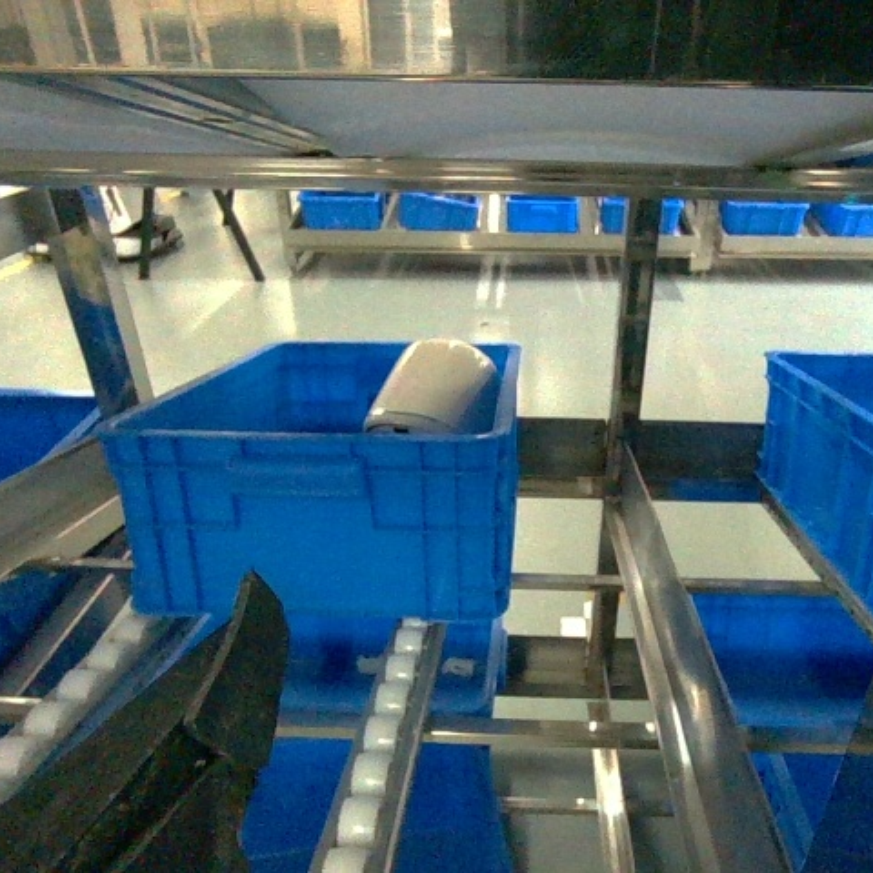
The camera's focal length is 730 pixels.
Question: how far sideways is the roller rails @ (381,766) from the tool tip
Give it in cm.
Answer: 10.6 centimeters left to line up with the roller rails @ (381,766).

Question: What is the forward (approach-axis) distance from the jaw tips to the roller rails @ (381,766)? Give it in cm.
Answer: 22.2 centimeters in the pointing direction.

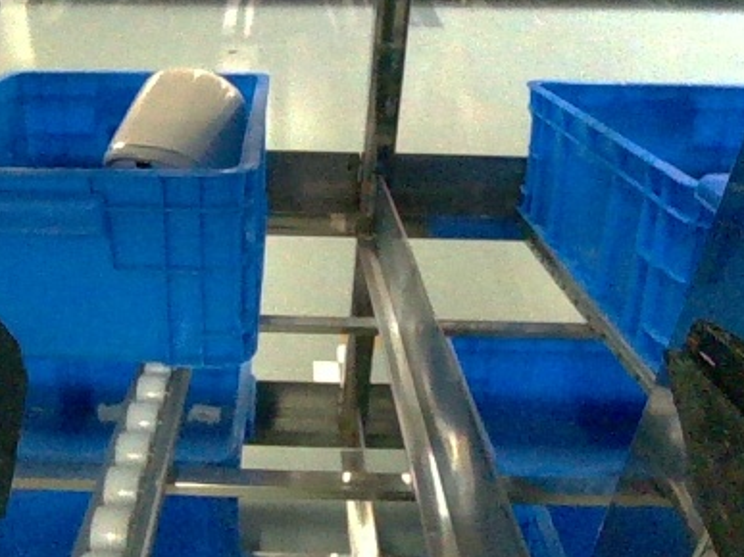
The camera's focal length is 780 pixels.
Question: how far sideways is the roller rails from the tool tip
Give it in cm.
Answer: 11.0 centimeters left to line up with the roller rails.

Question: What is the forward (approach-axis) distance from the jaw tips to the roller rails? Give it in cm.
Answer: 24.1 centimeters in the pointing direction.

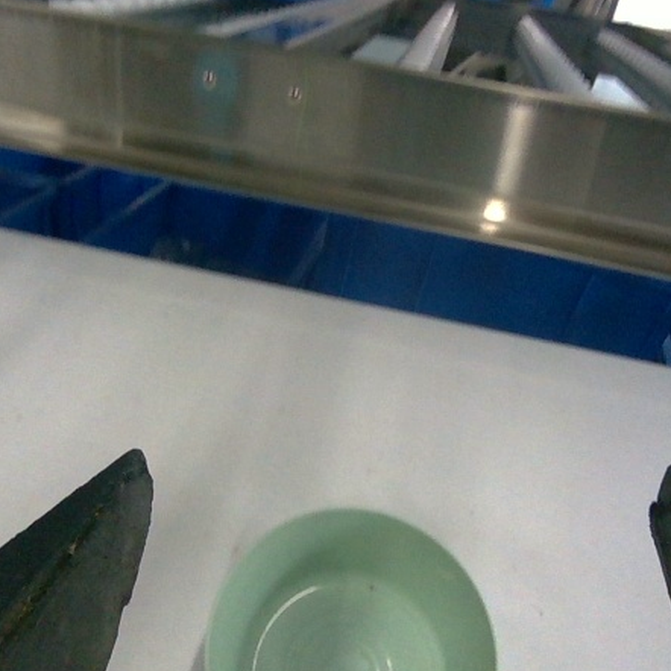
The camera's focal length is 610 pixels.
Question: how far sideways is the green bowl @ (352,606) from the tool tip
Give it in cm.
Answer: 1.1 centimeters left to line up with the green bowl @ (352,606).

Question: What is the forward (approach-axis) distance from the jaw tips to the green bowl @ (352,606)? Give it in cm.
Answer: 11.7 centimeters in the pointing direction.

